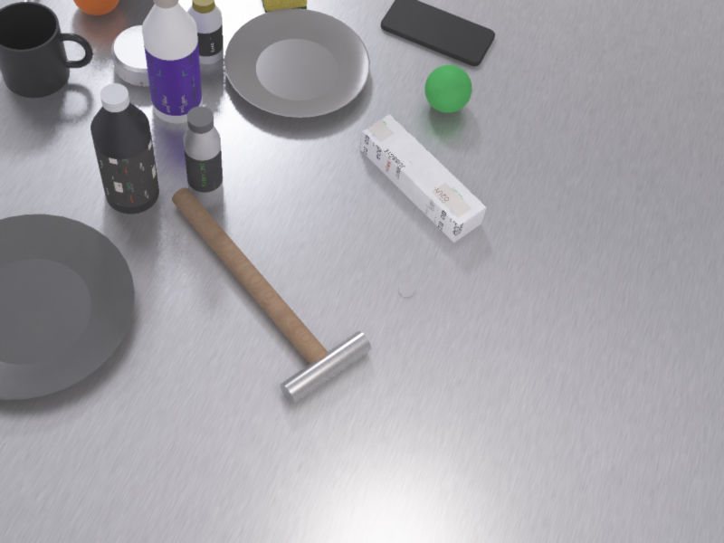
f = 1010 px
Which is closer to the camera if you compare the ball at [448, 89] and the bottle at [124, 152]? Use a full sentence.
From the camera's viewpoint, the closer of the ball at [448, 89] and the bottle at [124, 152] is the bottle.
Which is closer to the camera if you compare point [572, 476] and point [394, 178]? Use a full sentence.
From the camera's viewpoint, the closer of point [572, 476] and point [394, 178] is point [572, 476].
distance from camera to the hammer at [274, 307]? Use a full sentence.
From the viewpoint of this photo, the hammer at [274, 307] is 115.5 cm away.
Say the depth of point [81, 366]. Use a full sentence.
The range from the camera to point [81, 366] is 110.5 cm.
